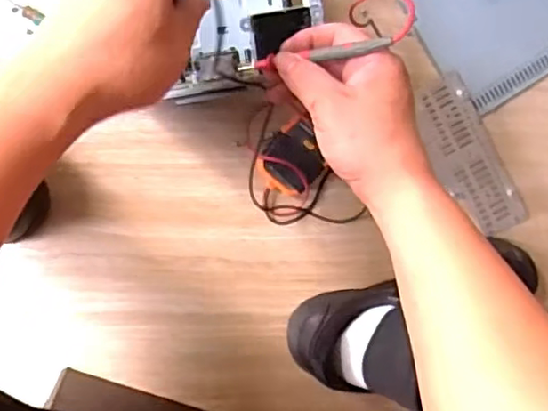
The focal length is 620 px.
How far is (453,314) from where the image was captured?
1.122ft

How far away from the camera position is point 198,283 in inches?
26.03

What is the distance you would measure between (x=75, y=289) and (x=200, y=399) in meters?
0.177

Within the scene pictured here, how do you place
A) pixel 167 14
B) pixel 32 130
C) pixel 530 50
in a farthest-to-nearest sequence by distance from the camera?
1. pixel 530 50
2. pixel 167 14
3. pixel 32 130

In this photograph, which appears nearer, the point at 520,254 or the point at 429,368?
the point at 429,368

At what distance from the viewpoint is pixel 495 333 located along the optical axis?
1.081ft

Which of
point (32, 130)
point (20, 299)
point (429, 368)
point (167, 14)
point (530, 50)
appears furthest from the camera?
point (530, 50)

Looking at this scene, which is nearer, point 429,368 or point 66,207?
point 429,368

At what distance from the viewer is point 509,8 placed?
664mm

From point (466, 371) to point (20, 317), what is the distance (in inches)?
17.83

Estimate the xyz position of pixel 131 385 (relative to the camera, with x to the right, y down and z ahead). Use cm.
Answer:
(-15.2, 18.9, 65.8)

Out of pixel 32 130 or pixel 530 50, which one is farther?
pixel 530 50

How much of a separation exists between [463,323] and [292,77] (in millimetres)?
179

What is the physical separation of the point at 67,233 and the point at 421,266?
0.393 m

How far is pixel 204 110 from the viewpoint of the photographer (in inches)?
24.67

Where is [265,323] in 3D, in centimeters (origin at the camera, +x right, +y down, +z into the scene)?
(-1.1, 12.4, 66.8)

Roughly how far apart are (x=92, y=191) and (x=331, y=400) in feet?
1.070

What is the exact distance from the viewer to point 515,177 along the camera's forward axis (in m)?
0.696

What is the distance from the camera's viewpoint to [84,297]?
0.638 metres

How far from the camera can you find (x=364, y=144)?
1.242 ft

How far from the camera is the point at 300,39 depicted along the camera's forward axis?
0.414 meters

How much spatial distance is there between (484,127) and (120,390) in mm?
475

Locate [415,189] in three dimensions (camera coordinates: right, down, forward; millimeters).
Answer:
(82, -10, 370)
